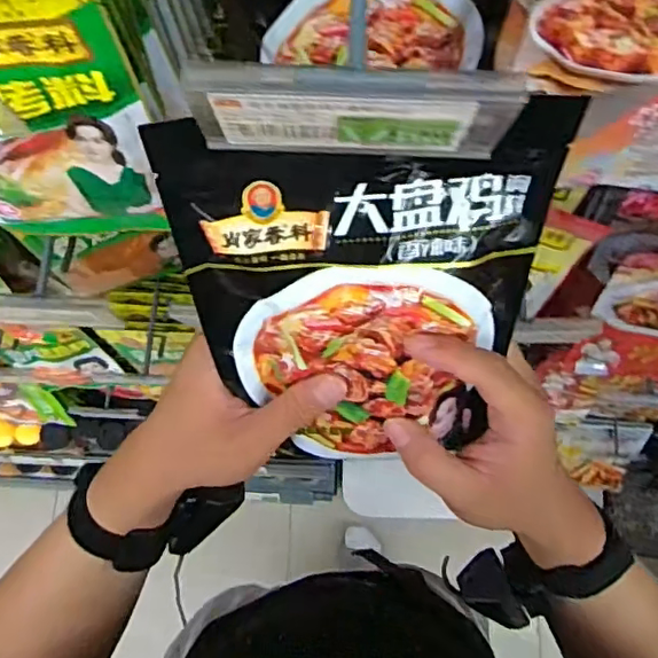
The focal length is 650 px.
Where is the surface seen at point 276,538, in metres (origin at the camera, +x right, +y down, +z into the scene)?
(-0.117, 0.469, 1.461)

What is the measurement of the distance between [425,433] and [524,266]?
100mm

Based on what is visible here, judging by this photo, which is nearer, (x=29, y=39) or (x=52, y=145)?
(x=29, y=39)

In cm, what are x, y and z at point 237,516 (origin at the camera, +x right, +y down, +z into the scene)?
(-20.3, 41.7, 145.0)

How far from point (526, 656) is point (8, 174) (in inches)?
25.52

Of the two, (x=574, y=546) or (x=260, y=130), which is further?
(x=574, y=546)

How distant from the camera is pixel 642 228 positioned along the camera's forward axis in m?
0.515

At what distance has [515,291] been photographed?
12.09 inches

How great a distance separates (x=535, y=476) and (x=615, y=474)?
1018 mm

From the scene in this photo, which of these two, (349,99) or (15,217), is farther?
(15,217)

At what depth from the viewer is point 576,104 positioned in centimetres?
23.5

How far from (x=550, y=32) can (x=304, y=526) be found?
132.1cm

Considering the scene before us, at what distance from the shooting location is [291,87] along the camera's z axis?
0.193 metres

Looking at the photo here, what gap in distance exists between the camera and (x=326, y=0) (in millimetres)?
343

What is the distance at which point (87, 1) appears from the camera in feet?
0.830

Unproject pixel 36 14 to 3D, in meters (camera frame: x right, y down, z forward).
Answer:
(-0.117, -0.126, 0.261)

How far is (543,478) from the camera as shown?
0.350 m

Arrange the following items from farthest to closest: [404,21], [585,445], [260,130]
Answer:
[585,445] → [404,21] → [260,130]

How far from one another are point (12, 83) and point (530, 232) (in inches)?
9.45

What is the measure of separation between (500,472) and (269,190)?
188 mm

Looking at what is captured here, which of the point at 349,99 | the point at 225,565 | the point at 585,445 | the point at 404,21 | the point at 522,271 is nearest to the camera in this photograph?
the point at 349,99

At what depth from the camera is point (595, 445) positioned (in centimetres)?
118.7

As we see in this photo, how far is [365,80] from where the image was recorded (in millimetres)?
193
